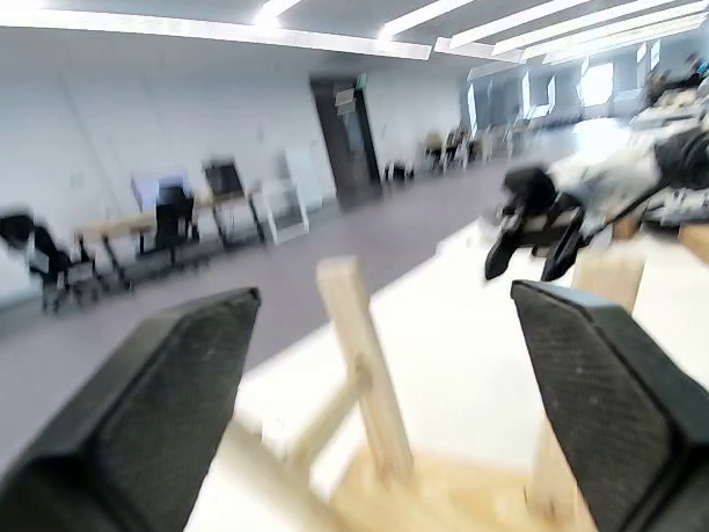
### Of the two, the point at (370, 516) and the point at (110, 379), which is closest to the camera?
Closer: the point at (110, 379)

### Of the point at (560, 299) and the point at (669, 169), which one is farther from the camera?
The point at (669, 169), I'd say.

### Please report the distance between the lens and the point at (108, 476). (Unit: cm)
4.9 cm or so.

### distance from camera to the point at (696, 157) (cm)?
Depth: 32.4 cm.

### What depth would a depth sensor at the camera report for the point at (408, 494) (cm)?
Roughly 30.7 cm from the viewpoint.

